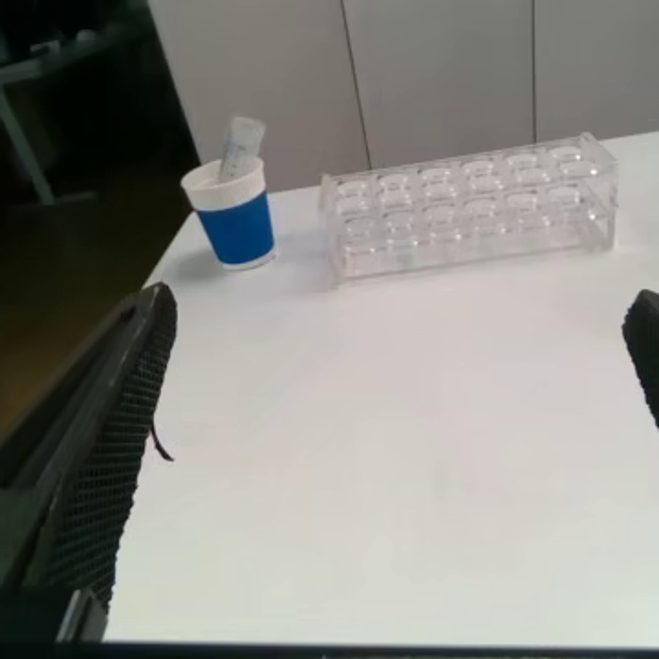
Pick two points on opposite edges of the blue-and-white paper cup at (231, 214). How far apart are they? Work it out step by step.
Physical size: about 6.4 cm
Opposite edges: (200, 219), (268, 209)
Size in the image = sqrt((268 - 200)^2 + (219 - 209)^2) = 69 px
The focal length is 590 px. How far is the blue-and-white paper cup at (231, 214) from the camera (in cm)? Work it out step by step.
Depth = focal length * physical size / size in the image = 590 * 6.4 / 69 = 54.7 cm
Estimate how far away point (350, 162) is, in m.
1.432
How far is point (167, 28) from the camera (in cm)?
113.0
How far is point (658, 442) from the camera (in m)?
0.321
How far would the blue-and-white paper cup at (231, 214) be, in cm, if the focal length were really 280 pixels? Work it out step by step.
Depth = focal length * physical size / size in the image = 280 * 6.4 / 69 = 26.0 cm
